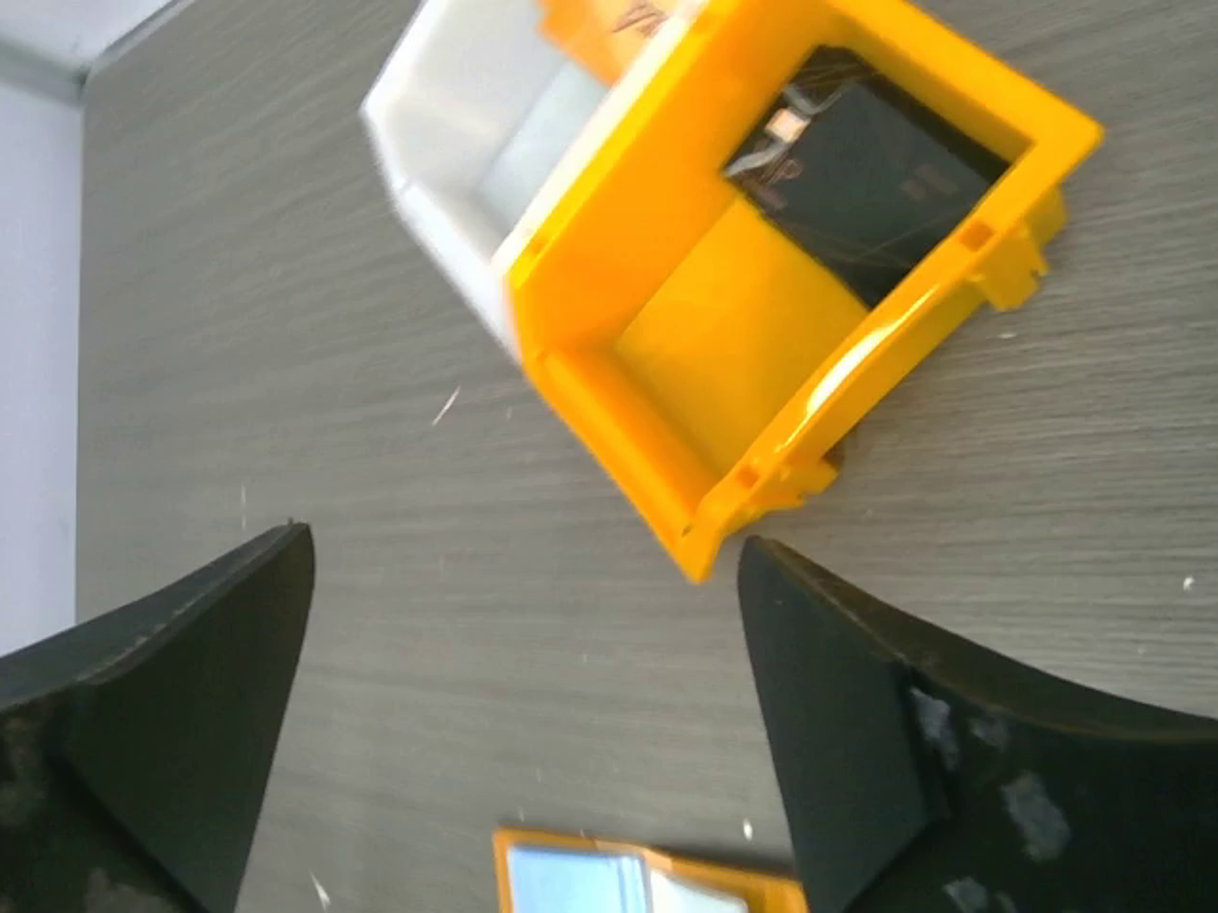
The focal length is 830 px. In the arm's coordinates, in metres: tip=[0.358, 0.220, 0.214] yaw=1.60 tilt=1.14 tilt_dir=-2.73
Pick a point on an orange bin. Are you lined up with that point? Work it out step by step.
Orange bin: pixel (710, 360)
Where the gripper would land if lowered vertically: (858, 557)
Gap right in the image ≈ -0.053 m
Gap up in the image ≈ 0.080 m
Image right, in the arm's axes = (cos(yaw), sin(yaw)) = (cos(1.60), sin(1.60)) = (-0.029, 1.000)
Image up, in the arm's axes = (-sin(yaw), cos(yaw)) = (-1.000, -0.029)
Move = gap right * image right + gap up * image up = -0.053 * (-0.029, 1.000) + 0.080 * (-1.000, -0.029) = (-0.078, -0.055) m
Target = tip + move = (0.358, 0.220) + (-0.078, -0.055) = (0.280, 0.165) m
Distance to move = sqrt((-0.078)^2 + (-0.055)^2) = 0.095 m
Lined up (within 0.02 m)? 0.095 >= 0.02, so no
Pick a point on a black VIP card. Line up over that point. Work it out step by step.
Black VIP card: pixel (857, 170)
Where the gripper would land if lowered vertically: (858, 557)
Gap right in the image ≈ 0.018 m
Gap up in the image ≈ 0.129 m
Image right, in the arm's axes = (cos(yaw), sin(yaw)) = (cos(1.60), sin(1.60)) = (-0.029, 1.000)
Image up, in the arm's axes = (-sin(yaw), cos(yaw)) = (-1.000, -0.029)
Move = gap right * image right + gap up * image up = 0.018 * (-0.029, 1.000) + 0.129 * (-1.000, -0.029) = (-0.130, 0.014) m
Target = tip + move = (0.358, 0.220) + (-0.130, 0.014) = (0.228, 0.234) m
Distance to move = sqrt((-0.130)^2 + 0.014^2) = 0.131 m
Lined up to begin with (within 0.02 m)? 0.131 >= 0.02, so no
